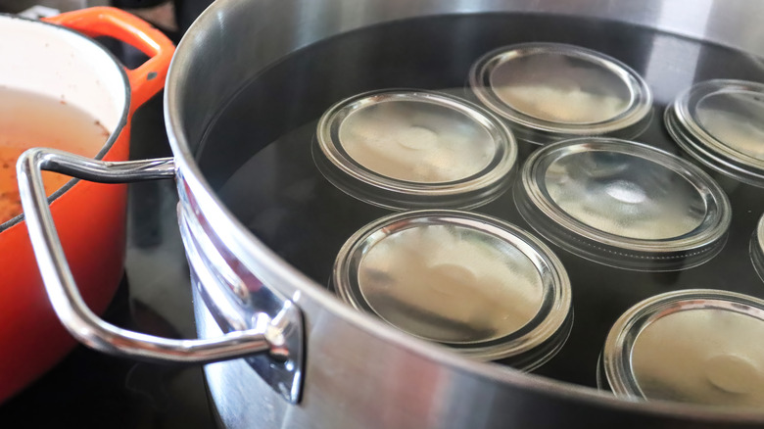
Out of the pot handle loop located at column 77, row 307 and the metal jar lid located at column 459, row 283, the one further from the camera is the metal jar lid.
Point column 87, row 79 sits 50.7 centimeters from the camera.
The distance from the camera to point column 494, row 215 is 43.0 centimeters.
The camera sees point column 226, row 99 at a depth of 45.7 centimeters.
